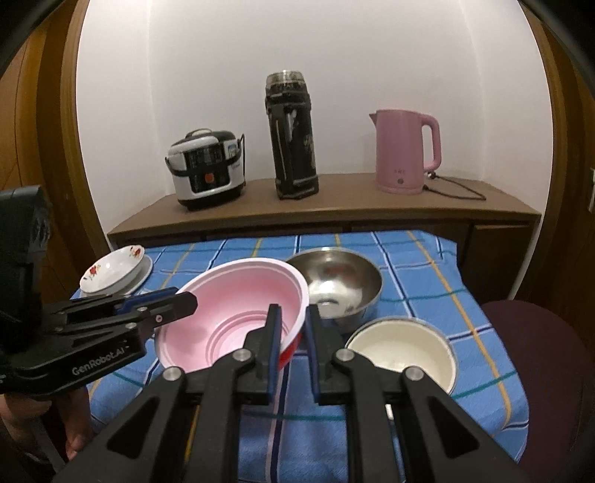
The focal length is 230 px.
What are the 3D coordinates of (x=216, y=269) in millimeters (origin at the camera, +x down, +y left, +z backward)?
(14, 64, -189)

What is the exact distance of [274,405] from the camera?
0.589 feet

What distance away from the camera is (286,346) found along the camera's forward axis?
0.115 meters

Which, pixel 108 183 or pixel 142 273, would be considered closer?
pixel 142 273

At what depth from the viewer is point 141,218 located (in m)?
0.630

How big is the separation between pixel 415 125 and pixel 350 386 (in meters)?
0.619

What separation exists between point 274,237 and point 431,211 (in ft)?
1.212

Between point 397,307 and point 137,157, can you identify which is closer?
point 397,307

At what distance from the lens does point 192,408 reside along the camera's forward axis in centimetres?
6.3

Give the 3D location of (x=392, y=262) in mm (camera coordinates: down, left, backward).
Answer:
(14, -172, -359)

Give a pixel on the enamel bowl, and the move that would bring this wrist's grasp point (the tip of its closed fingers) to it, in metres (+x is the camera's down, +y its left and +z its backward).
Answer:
(402, 349), offset (0.063, -0.115, -0.072)

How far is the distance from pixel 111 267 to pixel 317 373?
55.1 cm

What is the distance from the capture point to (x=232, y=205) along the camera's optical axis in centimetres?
57.2

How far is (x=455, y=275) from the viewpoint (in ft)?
1.009

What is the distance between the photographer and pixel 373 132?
715 mm

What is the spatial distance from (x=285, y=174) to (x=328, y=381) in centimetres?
51.0

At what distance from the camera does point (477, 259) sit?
18.89 inches

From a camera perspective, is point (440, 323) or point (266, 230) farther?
point (266, 230)
